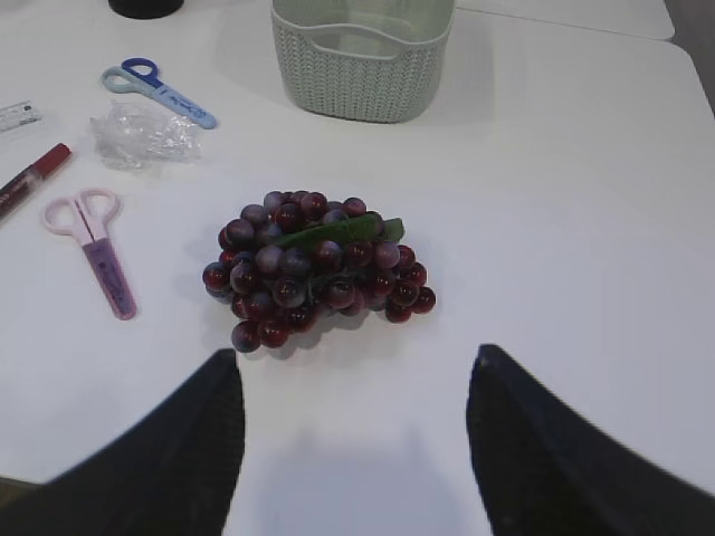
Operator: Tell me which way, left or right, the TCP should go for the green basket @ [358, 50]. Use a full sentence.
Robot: To line up with the green basket @ [358, 50], the gripper must shift right.
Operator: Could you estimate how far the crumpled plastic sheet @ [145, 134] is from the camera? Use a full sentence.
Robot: From the viewpoint of this photo, the crumpled plastic sheet @ [145, 134] is 472 millimeters away.
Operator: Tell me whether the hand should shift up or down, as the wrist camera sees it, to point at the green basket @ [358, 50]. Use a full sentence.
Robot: In my own camera frame, to point at the green basket @ [358, 50] I have to go up.
